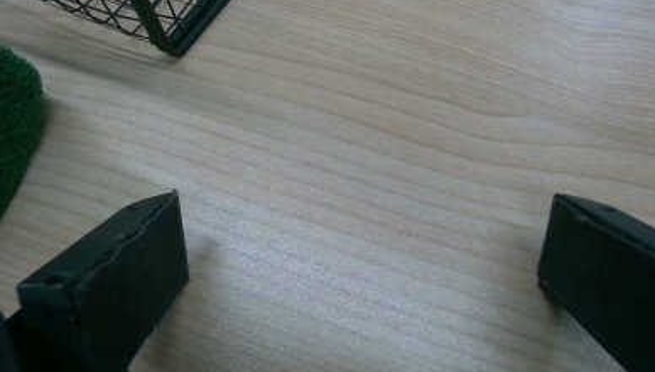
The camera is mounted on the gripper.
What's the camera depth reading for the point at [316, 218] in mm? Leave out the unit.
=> 104
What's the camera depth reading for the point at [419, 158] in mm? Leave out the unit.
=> 112
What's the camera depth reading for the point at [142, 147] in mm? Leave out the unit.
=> 115
